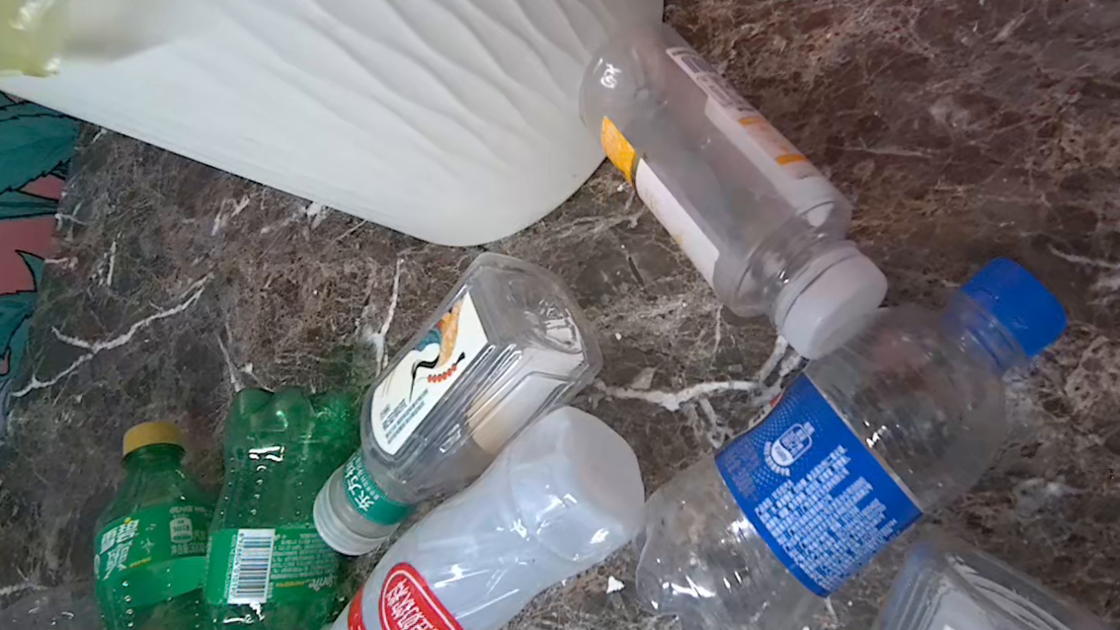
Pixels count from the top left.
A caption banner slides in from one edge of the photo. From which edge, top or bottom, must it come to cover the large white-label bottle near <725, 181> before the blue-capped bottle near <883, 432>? top
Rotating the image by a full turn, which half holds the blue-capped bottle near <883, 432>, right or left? right
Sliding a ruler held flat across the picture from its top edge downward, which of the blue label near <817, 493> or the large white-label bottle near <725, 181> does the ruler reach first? the large white-label bottle
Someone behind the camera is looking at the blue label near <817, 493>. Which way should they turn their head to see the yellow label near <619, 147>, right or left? left
